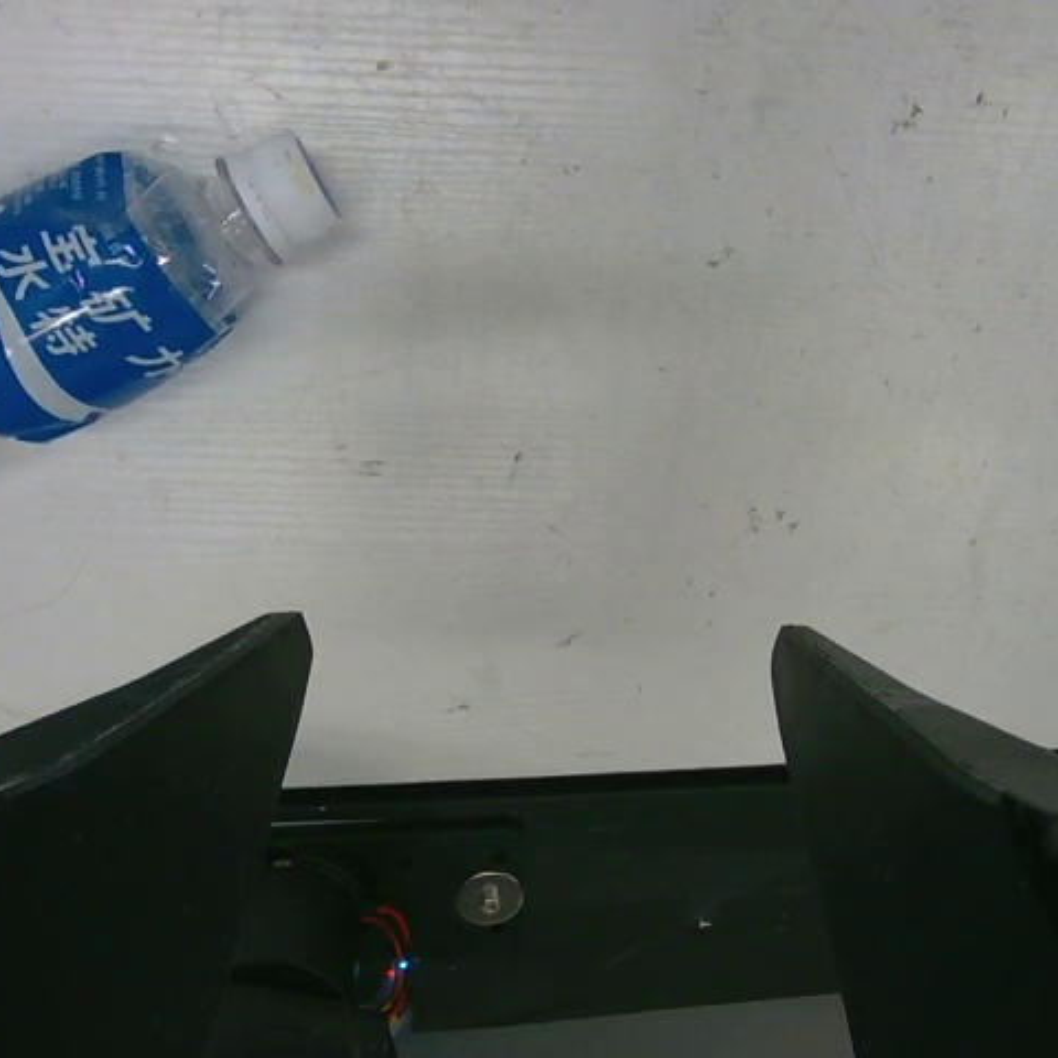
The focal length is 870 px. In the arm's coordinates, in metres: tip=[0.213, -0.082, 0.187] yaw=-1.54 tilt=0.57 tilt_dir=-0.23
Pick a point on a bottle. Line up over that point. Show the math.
Bottle: at (38, 309)
Going straight down, the gripper lands at: (480, 428)
Gap right in the picture: about -0.115 m
Gap up in the picture: about 0.048 m
Picture right, in the arm's axes = (cos(yaw), sin(yaw)) = (cos(-1.54), sin(-1.54)) = (0.031, -1.000)
Picture up, in the arm's axes = (-sin(yaw), cos(yaw)) = (1.000, 0.031)
Move = gap right * picture right + gap up * picture up = -0.115 * (0.031, -1.000) + 0.048 * (1.000, 0.031) = (0.044, 0.116) m
New position = tip + move = (0.213, -0.082) + (0.044, 0.116) = (0.257, 0.034) m
Distance to move = sqrt(0.044^2 + 0.116^2) = 0.124 m
Lined up to begin with (within 0.02 m)? 0.124 >= 0.02, so no
